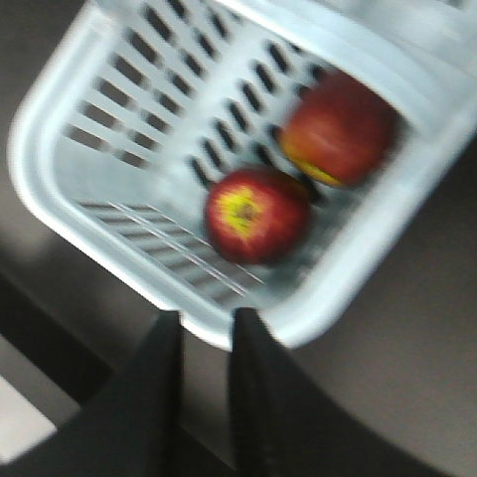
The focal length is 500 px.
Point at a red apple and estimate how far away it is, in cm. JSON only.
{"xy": [257, 209], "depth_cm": 31.0}
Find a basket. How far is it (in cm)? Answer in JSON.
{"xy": [158, 94], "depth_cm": 34.4}
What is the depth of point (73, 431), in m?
0.071
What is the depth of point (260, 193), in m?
0.312
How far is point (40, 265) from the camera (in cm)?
43.7
